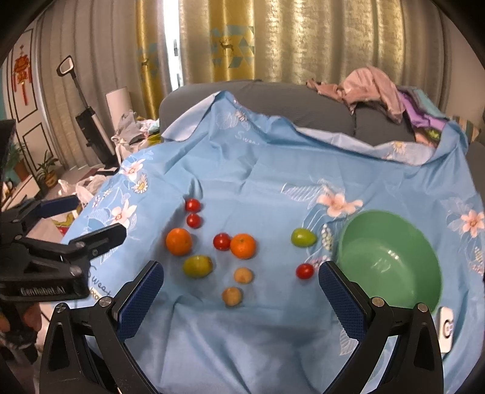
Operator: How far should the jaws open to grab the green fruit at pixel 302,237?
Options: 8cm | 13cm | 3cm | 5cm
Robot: 3cm
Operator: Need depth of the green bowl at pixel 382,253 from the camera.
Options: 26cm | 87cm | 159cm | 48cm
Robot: 26cm
